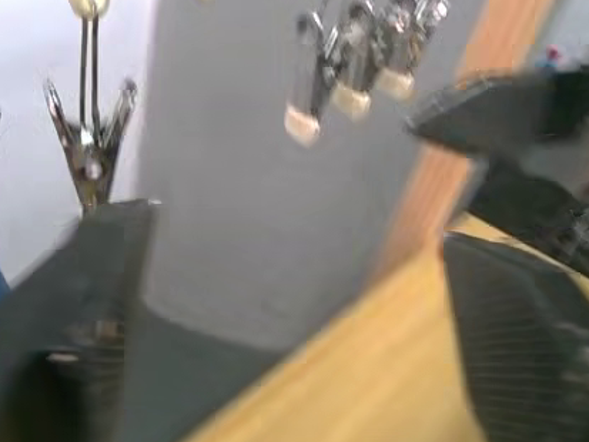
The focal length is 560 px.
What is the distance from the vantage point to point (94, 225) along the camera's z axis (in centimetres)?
8.8

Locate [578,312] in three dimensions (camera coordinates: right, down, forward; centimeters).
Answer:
(3.9, 1.3, 7.8)

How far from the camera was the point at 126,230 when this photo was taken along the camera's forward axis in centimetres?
8.7

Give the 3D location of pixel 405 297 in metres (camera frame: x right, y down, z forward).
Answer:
(0.090, 0.063, 0.467)

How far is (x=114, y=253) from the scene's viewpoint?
0.081 meters

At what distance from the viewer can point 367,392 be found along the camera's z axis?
1.238 feet

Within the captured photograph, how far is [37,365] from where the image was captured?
6.8 cm

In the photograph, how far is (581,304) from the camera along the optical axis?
80 mm

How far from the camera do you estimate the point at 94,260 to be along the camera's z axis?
79 millimetres

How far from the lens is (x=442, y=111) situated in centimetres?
18.0

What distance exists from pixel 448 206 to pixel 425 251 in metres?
0.063

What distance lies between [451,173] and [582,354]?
0.486 metres

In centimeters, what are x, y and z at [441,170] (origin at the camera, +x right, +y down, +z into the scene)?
(14.0, -4.8, 54.5)

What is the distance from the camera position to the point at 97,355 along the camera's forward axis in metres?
0.070

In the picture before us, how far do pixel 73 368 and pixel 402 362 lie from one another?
362 mm
